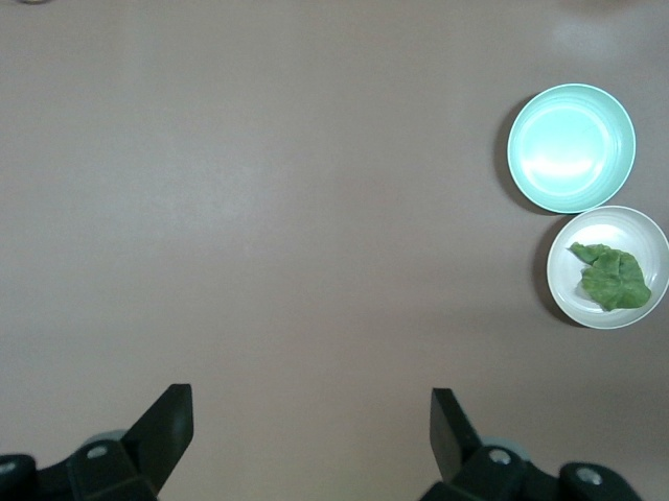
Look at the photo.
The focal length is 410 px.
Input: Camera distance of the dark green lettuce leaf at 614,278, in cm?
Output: 63.9 cm
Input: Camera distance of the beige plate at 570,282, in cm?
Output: 66.0 cm
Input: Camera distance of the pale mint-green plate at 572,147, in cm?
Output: 64.4 cm
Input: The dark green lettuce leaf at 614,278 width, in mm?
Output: 94 mm
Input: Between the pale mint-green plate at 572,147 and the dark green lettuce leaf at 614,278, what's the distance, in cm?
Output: 21.9 cm
